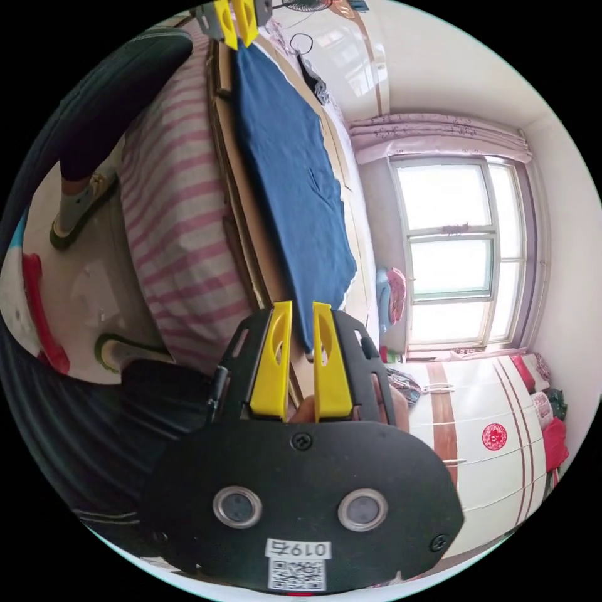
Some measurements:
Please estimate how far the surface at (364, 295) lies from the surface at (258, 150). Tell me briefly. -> Looks like 3.5 feet.
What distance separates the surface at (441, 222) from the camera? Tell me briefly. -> The surface at (441, 222) sits about 7.8 feet away.
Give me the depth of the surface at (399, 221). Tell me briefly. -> About 8.1 feet.
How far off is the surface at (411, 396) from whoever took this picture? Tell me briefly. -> I'd estimate 7.0 feet.
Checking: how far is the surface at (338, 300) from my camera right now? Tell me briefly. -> Around 1.6 feet.
